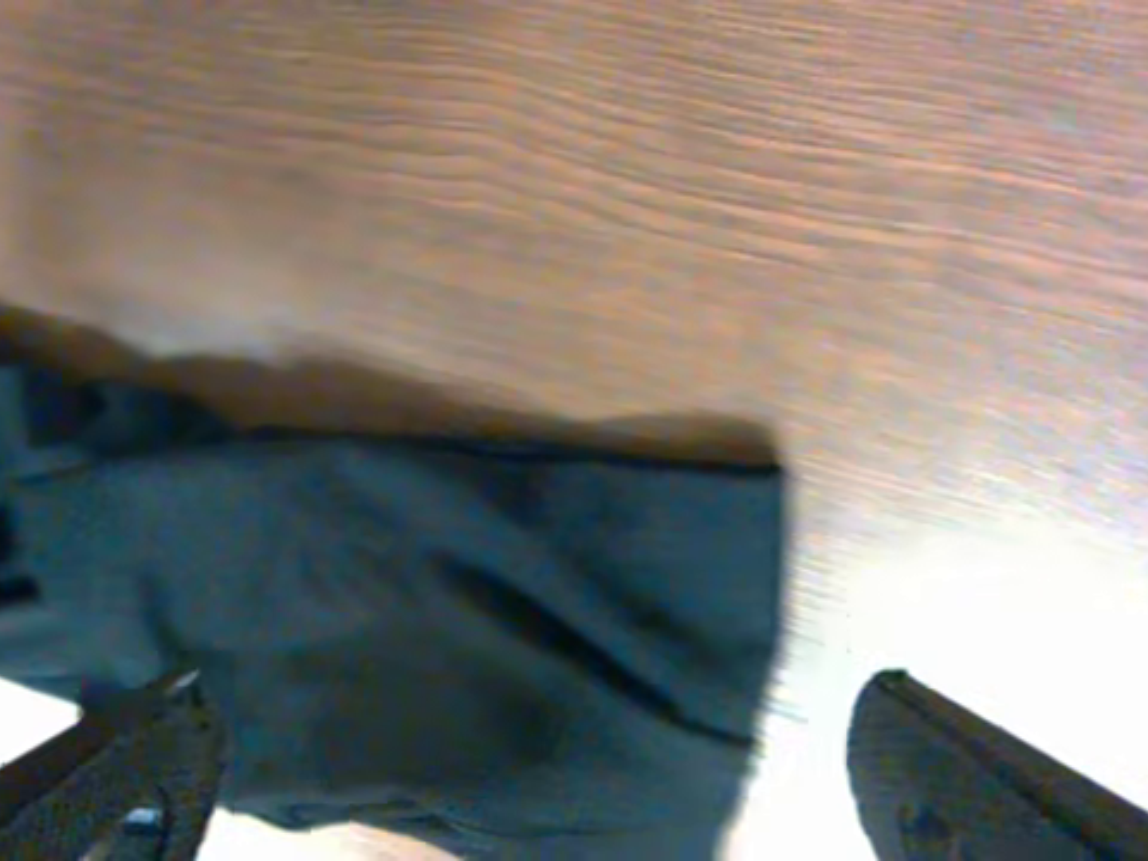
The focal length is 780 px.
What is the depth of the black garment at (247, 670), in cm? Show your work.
True span ≈ 13.6 cm
Endpoints: (223, 799), (292, 433)
Span in pixels = √((292 - 223)² + (799 - 433)²) = 372 px
Distance from the camera = focal length · true span / span in pixels = 780 · 13.6 / 372 = 28.5 cm
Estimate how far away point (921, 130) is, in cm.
22.8
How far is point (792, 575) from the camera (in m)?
0.26
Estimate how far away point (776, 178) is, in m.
0.24
